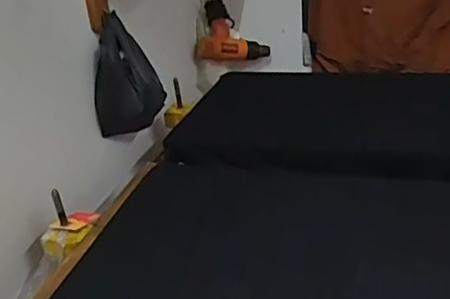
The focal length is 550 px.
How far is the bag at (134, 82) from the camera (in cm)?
113.3
